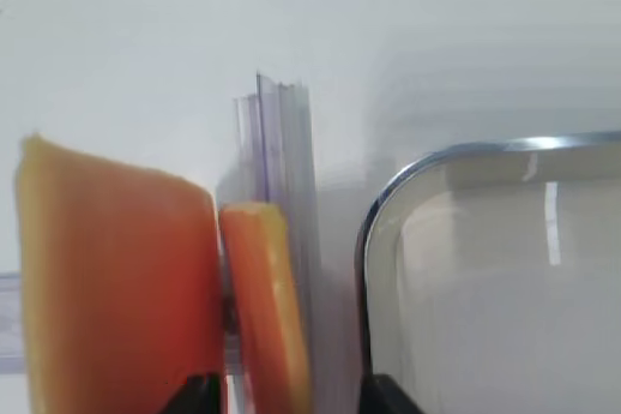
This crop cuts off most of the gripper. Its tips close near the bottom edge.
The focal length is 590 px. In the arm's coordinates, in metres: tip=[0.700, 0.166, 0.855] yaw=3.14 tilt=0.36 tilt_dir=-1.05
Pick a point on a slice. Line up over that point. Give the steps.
Slice: pixel (121, 285)
Where the gripper would land: (324, 336)
Gap right in the image ≈ -0.031 m
Gap up in the image ≈ 0.024 m
Image right, in the arm's axes = (cos(yaw), sin(yaw)) = (cos(3.14), sin(3.14)) = (-1.000, 0.002)
Image up, in the arm's axes = (-sin(yaw), cos(yaw)) = (-0.002, -1.000)
Move = gap right * image right + gap up * image up = -0.031 * (-1.000, 0.002) + 0.024 * (-0.002, -1.000) = (0.031, -0.024) m
Target = tip + move = (0.700, 0.166) + (0.031, -0.024) = (0.731, 0.142) m
Length of the move = sqrt(0.031^2 + (-0.024)^2) = 0.039 m
Lined up before moving (within 0.02 m)? 0.039 >= 0.02, so no
